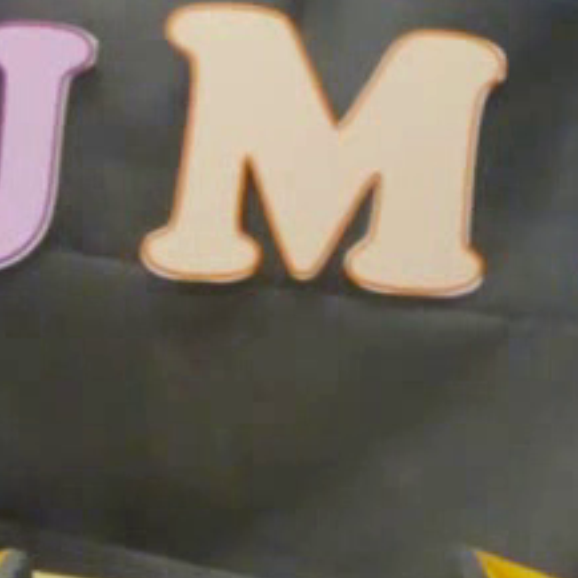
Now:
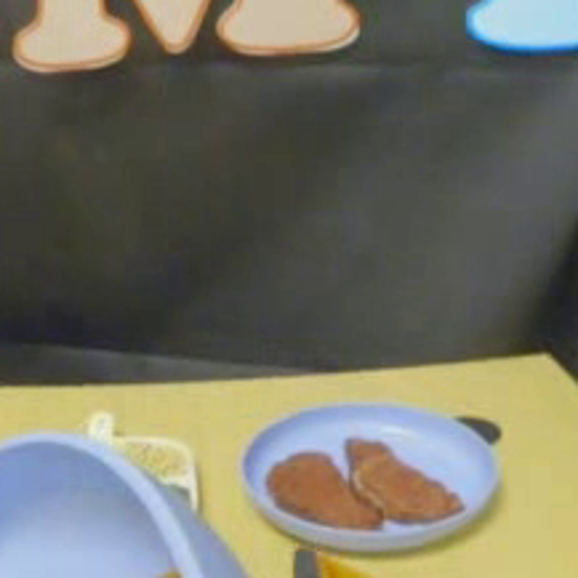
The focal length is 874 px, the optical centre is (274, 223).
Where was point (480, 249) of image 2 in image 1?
[569, 504]
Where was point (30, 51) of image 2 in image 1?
[158, 255]
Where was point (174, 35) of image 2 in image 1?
[302, 262]
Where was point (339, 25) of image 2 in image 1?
[464, 271]
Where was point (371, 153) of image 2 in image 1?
[477, 395]
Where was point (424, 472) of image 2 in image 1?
out of view
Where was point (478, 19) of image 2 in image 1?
out of view
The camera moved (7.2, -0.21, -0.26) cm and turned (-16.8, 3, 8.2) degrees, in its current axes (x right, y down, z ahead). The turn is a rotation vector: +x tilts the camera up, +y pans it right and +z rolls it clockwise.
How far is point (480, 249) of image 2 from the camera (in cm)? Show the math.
Same point in image 1: (569, 504)
Lens distortion: too large to triangulate
Depth by eye ≈ 92.4 cm
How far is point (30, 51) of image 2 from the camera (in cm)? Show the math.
Same point in image 1: (158, 255)
Lens distortion: too large to triangulate
Depth by eye ≈ 87.5 cm
